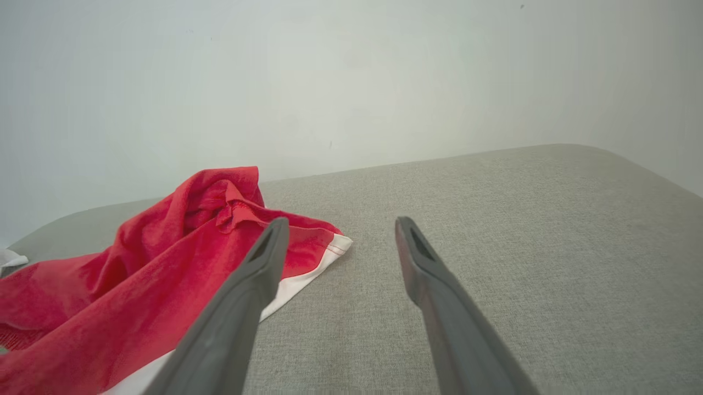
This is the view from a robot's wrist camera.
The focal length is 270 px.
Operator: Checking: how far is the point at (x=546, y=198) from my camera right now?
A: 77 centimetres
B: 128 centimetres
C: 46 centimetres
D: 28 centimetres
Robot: D
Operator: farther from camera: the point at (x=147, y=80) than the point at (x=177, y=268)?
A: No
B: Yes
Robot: B
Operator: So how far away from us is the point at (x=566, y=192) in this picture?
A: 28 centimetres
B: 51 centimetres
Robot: A
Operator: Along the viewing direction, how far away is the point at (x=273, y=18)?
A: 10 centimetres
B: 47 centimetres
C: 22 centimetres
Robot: B
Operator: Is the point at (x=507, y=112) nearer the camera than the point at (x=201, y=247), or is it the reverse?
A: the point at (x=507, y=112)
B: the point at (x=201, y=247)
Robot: B
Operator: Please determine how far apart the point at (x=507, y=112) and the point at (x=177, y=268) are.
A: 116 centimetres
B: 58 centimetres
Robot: B
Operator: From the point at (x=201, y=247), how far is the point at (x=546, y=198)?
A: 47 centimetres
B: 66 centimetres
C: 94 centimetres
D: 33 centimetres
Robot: D
